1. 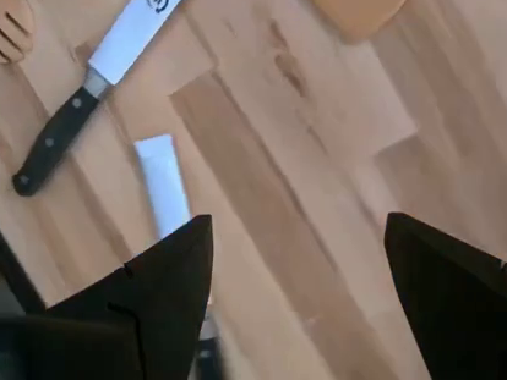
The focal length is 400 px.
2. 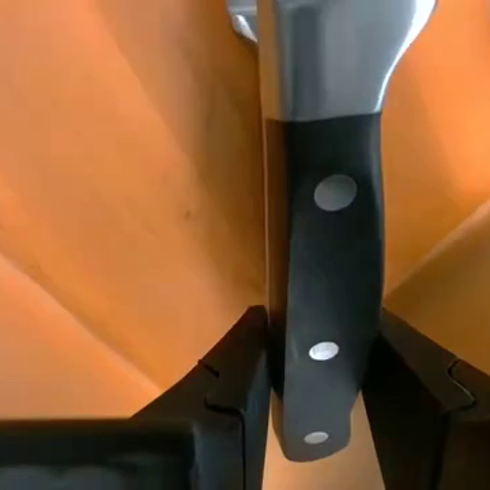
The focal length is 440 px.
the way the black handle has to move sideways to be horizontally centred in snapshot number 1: right.
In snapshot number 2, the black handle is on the right.
